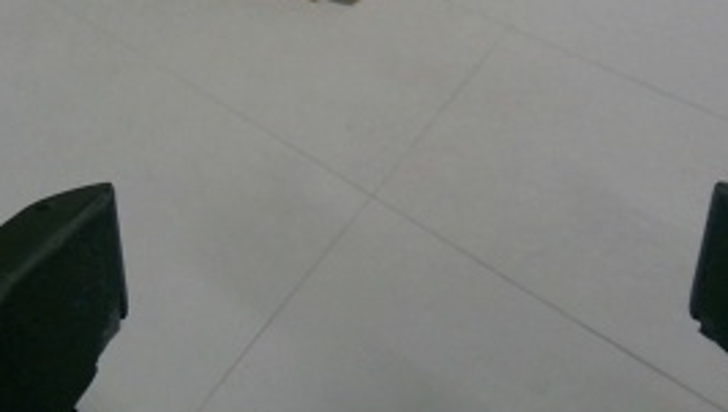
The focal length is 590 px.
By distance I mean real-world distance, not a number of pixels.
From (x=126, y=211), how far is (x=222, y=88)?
0.061 metres

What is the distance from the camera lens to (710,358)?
17.0cm

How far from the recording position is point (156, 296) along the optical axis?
19.4 centimetres

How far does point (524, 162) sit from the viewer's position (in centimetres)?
20.5

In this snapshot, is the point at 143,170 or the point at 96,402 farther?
the point at 143,170

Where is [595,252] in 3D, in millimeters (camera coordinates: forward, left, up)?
(188, -72, -14)

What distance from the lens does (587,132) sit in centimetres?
20.8

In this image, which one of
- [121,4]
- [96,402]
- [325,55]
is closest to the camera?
[96,402]

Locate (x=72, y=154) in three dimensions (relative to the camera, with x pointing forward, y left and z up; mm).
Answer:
(224, 112, 20)

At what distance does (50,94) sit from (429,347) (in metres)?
0.184

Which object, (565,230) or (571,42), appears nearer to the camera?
(565,230)

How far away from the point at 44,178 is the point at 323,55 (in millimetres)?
117

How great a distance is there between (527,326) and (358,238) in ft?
0.193

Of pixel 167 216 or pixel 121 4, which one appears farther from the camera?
pixel 121 4

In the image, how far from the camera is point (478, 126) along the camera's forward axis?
0.700ft

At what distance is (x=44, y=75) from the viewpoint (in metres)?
0.246

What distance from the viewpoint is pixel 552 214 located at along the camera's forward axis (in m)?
0.195

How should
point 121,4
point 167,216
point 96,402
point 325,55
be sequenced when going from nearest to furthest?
1. point 96,402
2. point 167,216
3. point 325,55
4. point 121,4

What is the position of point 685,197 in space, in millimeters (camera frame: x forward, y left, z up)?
(193, -104, 3)

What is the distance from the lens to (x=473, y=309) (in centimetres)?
18.3

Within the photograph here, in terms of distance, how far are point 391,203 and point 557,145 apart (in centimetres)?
6.2

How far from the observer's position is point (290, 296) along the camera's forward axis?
0.190 metres
